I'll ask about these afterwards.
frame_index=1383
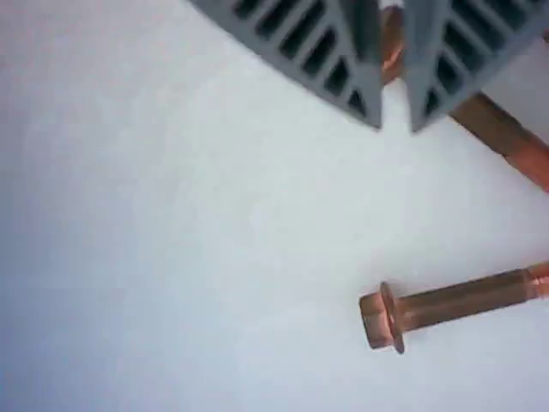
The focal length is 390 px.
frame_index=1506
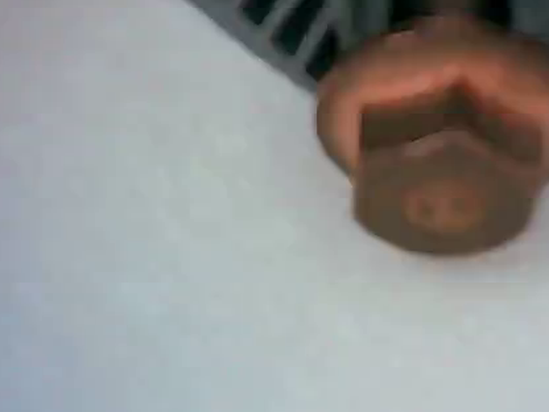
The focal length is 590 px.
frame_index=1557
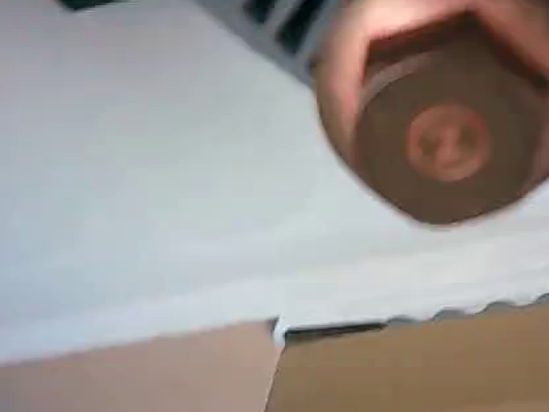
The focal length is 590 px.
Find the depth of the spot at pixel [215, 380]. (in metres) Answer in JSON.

{"result_m": 0.275}

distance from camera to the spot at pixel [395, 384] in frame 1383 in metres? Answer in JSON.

{"result_m": 0.193}

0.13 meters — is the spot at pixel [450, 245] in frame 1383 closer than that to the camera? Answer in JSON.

{"result": false}

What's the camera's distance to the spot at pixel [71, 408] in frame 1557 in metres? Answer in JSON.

{"result_m": 0.283}

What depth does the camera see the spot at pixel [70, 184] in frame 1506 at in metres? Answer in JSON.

{"result_m": 0.144}

